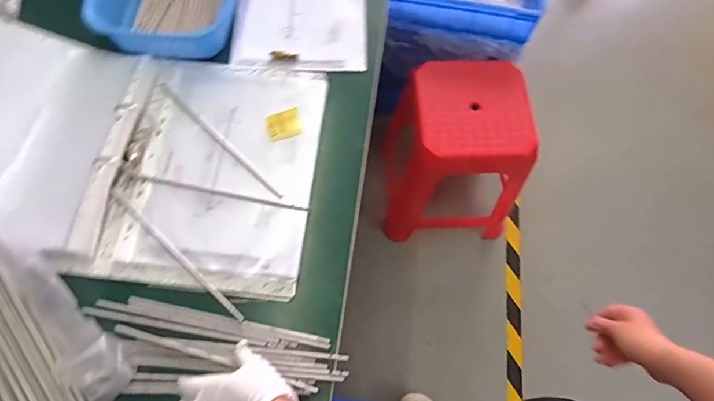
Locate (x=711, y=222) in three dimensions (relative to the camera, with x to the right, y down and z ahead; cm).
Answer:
(112.4, 7.1, 146.0)

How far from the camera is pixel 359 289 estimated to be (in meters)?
1.170

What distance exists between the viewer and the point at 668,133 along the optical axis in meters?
1.532

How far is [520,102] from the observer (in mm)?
1017

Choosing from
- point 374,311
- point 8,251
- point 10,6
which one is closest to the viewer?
point 8,251

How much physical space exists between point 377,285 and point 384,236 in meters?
0.161

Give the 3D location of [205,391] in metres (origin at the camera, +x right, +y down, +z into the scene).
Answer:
(-0.157, 0.197, 0.475)

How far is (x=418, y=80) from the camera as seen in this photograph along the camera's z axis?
1018 mm

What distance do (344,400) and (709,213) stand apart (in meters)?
1.287

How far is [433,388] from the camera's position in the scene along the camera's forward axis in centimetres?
112.3

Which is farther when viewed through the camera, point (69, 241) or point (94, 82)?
point (94, 82)

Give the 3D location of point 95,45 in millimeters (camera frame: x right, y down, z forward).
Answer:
(-396, -236, 698)

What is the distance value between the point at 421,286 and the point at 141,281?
79.1 cm

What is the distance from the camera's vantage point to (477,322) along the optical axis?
1.204m

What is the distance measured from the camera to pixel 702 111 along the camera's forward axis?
1392 mm

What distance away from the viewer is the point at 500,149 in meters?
0.987

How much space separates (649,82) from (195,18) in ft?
4.927

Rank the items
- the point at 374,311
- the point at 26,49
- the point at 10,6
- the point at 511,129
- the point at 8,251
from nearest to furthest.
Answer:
the point at 8,251
the point at 26,49
the point at 10,6
the point at 511,129
the point at 374,311

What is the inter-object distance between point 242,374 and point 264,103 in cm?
37.0

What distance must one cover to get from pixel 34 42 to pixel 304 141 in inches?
15.97

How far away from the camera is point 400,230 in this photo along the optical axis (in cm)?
128.1

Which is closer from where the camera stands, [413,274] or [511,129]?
[511,129]

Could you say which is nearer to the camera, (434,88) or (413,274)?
(434,88)
